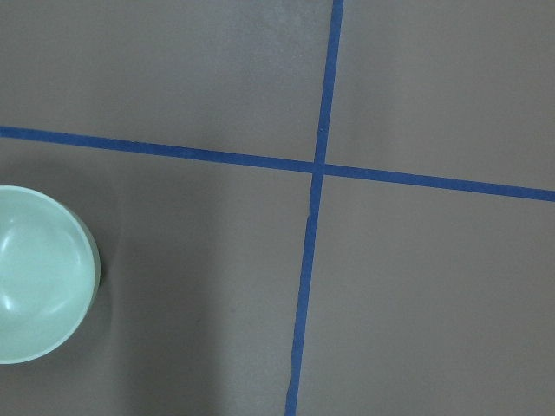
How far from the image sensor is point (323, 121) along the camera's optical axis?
0.368 meters

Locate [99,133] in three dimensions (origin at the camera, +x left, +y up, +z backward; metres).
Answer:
(0.161, 0.065, -0.360)

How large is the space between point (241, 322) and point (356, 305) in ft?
0.351

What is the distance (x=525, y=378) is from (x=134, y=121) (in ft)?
1.425

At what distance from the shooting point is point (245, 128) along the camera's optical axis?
1.196 feet

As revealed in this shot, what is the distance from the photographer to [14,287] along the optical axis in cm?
34.9

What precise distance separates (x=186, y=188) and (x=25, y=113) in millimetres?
157

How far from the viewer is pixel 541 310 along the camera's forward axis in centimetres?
37.7

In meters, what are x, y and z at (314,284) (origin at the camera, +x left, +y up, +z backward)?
(-0.033, -0.072, -0.368)

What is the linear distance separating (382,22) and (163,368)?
375 millimetres

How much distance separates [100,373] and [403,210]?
31.3 centimetres

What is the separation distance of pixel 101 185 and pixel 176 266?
0.099 metres

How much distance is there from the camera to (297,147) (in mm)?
366

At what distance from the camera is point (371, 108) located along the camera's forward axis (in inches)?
14.56

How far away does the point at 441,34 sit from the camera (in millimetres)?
373

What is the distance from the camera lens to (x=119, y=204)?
360 mm

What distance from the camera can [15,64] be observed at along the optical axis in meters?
0.357

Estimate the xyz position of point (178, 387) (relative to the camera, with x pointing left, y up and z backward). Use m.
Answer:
(0.091, -0.164, -0.363)
